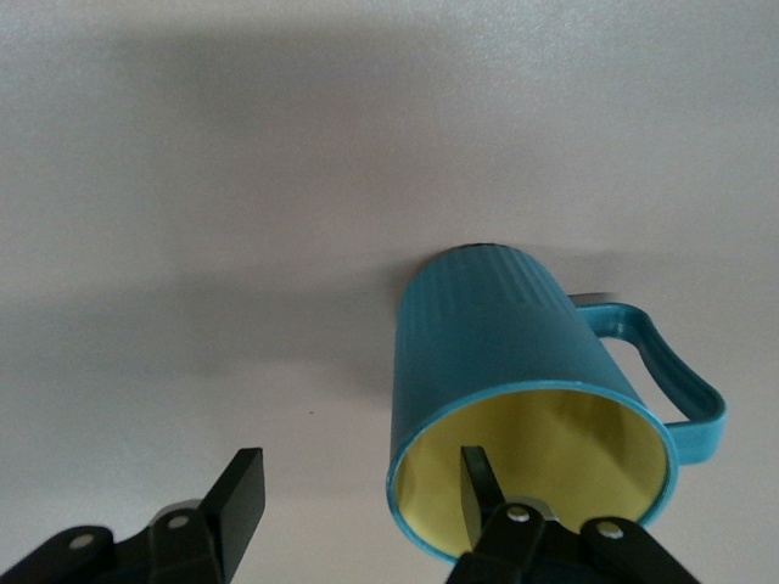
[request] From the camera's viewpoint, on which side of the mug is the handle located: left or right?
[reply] Right.
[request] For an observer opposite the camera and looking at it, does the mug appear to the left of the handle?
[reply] No.
